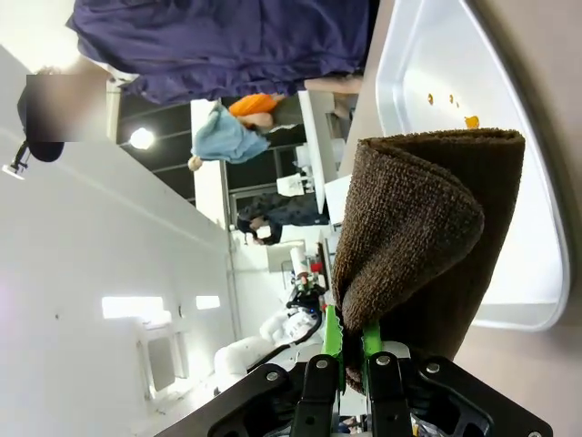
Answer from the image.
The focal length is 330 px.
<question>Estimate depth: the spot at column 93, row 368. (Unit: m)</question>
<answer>1.901 meters</answer>
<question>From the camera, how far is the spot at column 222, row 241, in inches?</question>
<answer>243.9 inches</answer>
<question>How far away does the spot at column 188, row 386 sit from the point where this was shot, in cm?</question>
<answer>333.2 centimeters</answer>
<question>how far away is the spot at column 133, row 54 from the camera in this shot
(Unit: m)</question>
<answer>0.578 meters</answer>
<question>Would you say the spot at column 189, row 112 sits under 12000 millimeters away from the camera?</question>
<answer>Yep</answer>
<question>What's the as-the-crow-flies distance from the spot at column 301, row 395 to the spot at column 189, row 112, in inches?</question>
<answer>278.0 inches</answer>
